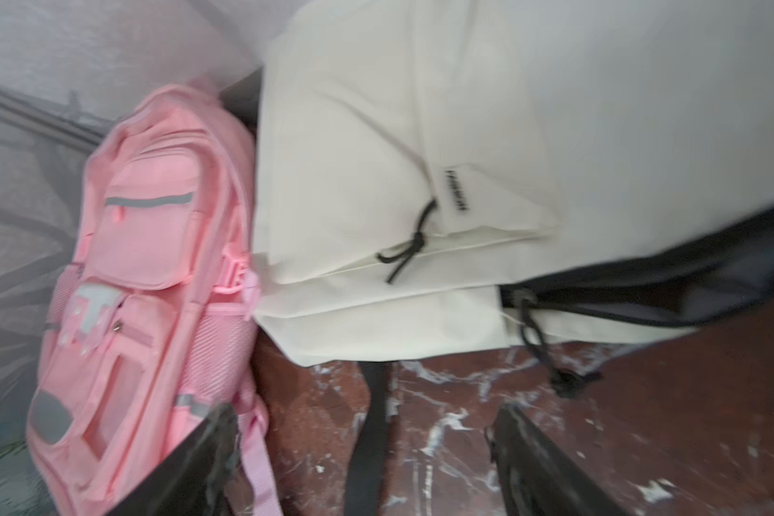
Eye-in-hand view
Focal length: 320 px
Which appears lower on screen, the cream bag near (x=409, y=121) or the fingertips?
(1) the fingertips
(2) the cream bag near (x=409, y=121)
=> 1
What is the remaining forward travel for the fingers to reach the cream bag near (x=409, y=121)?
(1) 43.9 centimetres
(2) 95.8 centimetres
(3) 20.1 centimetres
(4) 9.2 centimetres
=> 3
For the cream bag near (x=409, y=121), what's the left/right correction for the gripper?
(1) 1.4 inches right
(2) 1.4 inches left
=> 1
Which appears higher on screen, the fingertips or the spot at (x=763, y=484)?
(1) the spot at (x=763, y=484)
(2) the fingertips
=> 2
